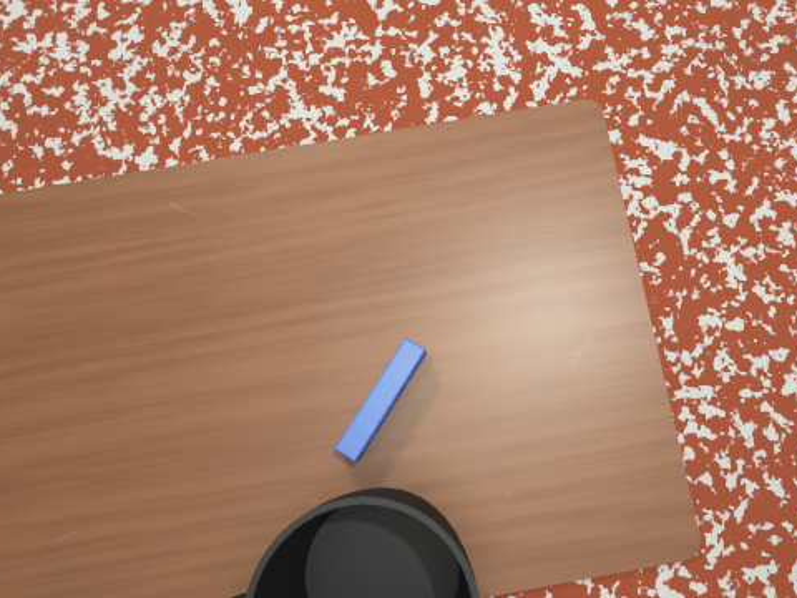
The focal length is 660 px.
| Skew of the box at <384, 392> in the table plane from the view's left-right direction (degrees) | 57 |
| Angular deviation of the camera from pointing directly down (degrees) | 11 |
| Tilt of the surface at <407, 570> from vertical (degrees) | 90 |
